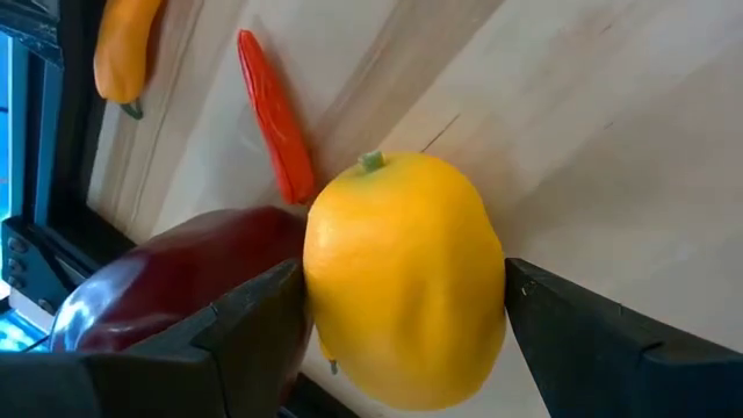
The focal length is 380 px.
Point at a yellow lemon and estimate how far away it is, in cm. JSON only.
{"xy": [404, 279], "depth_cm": 8.1}
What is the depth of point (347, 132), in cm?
12.3
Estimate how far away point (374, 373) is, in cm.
9.0
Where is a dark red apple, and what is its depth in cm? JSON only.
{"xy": [174, 279], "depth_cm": 10.4}
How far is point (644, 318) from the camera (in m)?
0.069
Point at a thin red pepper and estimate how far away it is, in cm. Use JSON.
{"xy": [276, 116], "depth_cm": 11.8}
